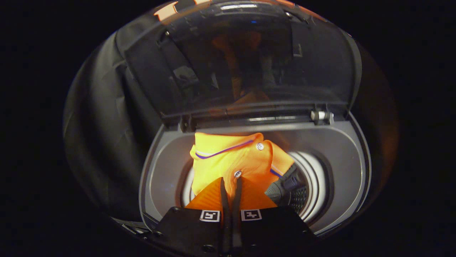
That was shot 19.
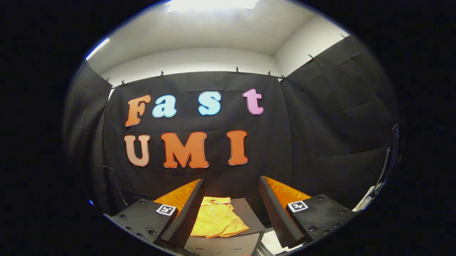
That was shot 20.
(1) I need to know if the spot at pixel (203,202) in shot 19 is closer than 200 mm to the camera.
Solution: yes
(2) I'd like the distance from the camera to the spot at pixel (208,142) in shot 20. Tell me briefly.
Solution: Around 910 mm.
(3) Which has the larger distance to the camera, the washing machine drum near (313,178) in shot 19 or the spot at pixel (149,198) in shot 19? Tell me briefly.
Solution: The washing machine drum near (313,178) in shot 19.
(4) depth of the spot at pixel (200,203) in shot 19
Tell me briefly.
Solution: Around 78 mm.
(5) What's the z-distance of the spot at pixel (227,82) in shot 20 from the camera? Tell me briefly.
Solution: Its depth is about 1066 mm.
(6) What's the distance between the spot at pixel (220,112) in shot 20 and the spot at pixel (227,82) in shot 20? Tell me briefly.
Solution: Approximately 394 mm.
